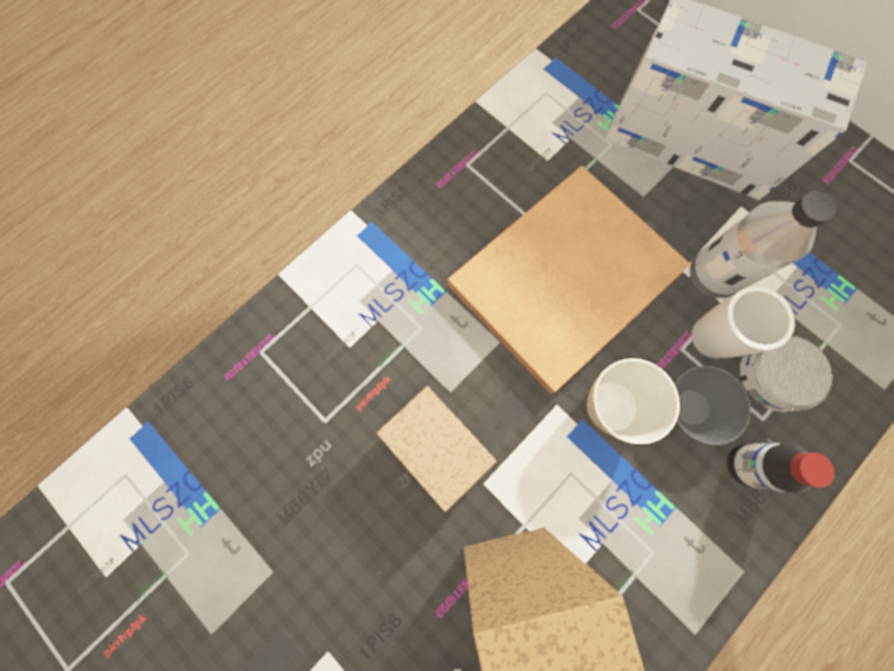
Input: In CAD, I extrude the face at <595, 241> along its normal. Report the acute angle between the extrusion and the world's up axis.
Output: 0°
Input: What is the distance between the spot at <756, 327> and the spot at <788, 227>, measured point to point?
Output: 5.0 inches
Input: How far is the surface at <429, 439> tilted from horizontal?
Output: 0°
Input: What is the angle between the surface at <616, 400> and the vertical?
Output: 90°
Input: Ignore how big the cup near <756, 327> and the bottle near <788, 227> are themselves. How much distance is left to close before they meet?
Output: 0.7 inches
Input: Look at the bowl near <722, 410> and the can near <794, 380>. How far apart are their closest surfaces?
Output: 1.0 inches
